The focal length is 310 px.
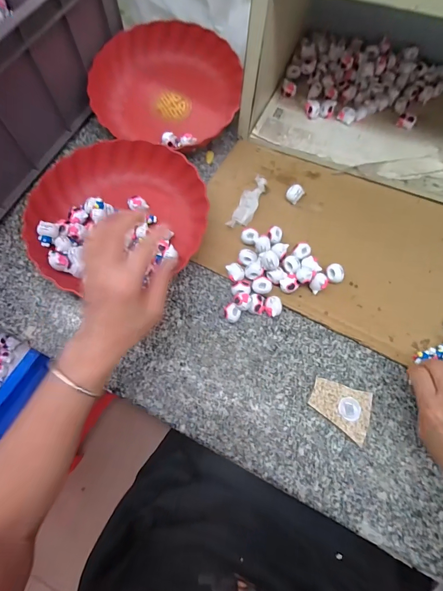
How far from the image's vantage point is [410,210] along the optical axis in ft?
1.551

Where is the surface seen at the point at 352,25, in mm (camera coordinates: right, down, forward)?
(241, -496, 576)

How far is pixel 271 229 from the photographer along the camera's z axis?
442 millimetres

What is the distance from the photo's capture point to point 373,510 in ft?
1.129

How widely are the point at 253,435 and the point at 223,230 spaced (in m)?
0.279

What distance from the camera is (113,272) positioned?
0.959 feet

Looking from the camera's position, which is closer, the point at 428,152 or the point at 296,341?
the point at 296,341

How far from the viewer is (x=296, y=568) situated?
0.390 m

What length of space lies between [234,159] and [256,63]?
13.2 cm

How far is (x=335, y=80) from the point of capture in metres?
0.545

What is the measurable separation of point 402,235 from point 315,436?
1.023 ft

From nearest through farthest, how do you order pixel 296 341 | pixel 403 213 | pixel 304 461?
pixel 304 461 < pixel 296 341 < pixel 403 213

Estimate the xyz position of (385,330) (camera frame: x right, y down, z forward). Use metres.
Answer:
(0.216, 0.046, 0.413)

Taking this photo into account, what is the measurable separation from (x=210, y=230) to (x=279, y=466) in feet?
1.052

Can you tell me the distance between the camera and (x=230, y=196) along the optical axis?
0.480 metres

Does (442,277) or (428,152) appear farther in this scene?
(428,152)

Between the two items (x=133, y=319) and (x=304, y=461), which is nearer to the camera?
(x=133, y=319)

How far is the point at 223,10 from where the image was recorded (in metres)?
0.545

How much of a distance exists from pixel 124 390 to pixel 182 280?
0.162 metres

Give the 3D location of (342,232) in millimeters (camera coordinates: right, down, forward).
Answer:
(179, -93, 463)

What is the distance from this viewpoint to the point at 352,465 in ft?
1.181

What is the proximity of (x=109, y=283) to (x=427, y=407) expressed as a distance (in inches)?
13.69

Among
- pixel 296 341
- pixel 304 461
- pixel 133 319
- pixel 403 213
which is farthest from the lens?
pixel 403 213
